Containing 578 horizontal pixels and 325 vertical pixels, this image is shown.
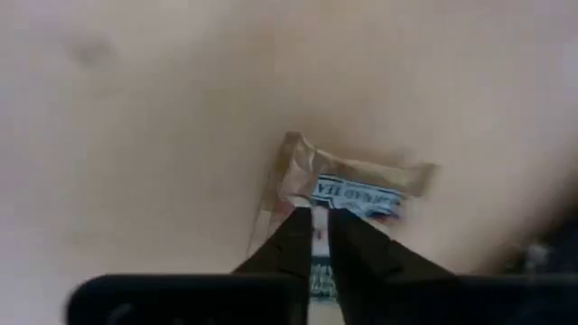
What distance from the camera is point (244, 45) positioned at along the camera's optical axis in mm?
94

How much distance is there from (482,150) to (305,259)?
0.10 m

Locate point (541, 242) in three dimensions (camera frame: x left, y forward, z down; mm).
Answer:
(-125, 144, 39)

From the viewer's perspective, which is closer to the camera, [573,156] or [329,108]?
[329,108]

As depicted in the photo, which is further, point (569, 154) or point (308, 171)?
point (569, 154)

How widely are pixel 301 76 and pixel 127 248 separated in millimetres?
91

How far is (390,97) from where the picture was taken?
109mm

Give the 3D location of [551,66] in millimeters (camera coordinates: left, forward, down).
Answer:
(-106, 117, -40)

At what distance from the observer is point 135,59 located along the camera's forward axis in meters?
0.09

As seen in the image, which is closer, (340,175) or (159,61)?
(159,61)

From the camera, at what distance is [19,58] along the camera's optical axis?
0.09 meters

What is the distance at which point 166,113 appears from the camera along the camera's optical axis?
0.10 m

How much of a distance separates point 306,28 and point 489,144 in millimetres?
92

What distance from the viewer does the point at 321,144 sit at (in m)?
0.11

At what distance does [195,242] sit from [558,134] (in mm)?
163

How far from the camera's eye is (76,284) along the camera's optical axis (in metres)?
0.11

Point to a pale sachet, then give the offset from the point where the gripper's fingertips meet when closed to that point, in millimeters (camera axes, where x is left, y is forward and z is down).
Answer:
[351,184], offset (-13, 6, -10)

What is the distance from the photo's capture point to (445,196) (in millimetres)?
128
